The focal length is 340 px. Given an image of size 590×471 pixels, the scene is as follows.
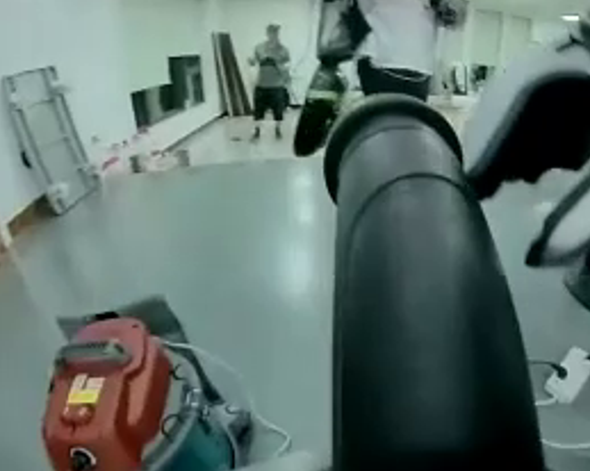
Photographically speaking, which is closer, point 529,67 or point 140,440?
point 529,67

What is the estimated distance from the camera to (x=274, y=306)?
1391 millimetres

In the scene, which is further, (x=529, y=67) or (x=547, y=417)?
(x=547, y=417)

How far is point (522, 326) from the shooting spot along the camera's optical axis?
1.02 meters

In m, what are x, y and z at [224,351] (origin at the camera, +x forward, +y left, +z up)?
(1.212, 0.258, -0.393)

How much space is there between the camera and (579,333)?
0.92m

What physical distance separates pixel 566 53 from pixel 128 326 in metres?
0.75

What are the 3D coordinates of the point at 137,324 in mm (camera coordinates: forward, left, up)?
(676, 307, -161)

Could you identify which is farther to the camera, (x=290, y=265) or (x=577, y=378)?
(x=290, y=265)

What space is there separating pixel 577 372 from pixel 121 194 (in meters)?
3.32

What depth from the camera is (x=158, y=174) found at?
3.41m

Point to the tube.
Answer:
[413, 356]

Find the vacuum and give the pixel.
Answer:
[101,401]

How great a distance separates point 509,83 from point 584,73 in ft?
0.13

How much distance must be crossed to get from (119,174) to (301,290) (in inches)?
116.78

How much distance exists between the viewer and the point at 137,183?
10.592 feet

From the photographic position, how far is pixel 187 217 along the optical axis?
235.0 cm

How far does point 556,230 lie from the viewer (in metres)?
0.10

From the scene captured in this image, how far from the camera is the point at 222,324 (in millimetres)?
1345
